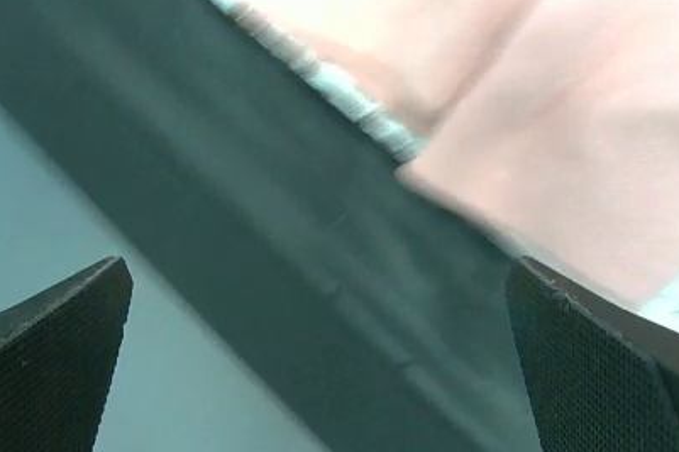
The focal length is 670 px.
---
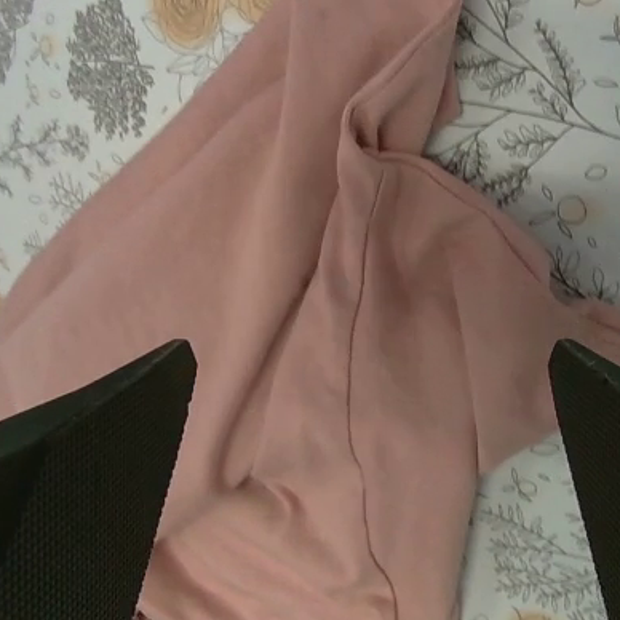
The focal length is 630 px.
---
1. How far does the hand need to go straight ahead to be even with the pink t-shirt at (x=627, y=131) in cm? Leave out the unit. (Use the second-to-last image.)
6.6
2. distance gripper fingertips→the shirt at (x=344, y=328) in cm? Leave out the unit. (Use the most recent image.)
7.5
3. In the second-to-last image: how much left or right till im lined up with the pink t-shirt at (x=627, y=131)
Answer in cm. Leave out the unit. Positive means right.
9.7
